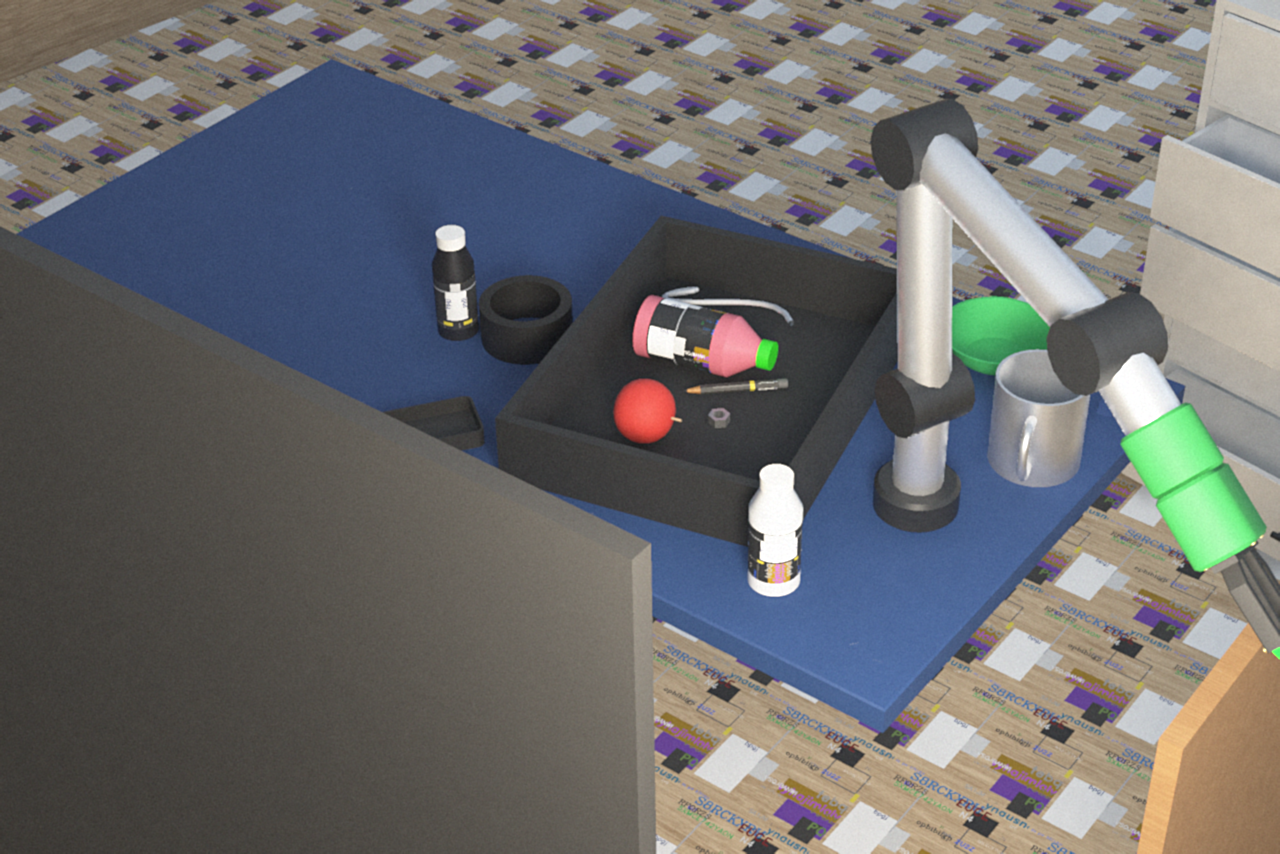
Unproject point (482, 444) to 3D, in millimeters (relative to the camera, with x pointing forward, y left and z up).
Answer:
(2135, 159, -18)

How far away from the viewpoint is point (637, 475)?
2012 millimetres

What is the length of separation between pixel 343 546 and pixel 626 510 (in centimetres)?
53.9

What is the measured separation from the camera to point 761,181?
4.253 metres

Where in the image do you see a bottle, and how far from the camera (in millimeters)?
(775, 533), 1904 millimeters

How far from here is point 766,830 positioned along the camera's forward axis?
290.2cm

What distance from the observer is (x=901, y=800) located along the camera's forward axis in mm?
2941

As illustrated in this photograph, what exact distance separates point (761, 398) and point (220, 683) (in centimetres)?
67.3

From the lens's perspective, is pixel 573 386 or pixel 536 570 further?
pixel 573 386

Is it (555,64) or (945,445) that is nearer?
(945,445)

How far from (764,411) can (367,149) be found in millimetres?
718

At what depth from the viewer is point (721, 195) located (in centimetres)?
421.4

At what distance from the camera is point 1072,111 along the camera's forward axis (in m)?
4.456

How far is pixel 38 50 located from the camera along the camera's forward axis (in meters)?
4.663

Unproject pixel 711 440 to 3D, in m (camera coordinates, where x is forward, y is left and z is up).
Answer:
(2.132, -0.072, -0.014)

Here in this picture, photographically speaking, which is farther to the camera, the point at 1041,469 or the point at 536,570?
the point at 1041,469

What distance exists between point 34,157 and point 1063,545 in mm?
2307

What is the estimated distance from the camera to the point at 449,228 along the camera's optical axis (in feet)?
7.316
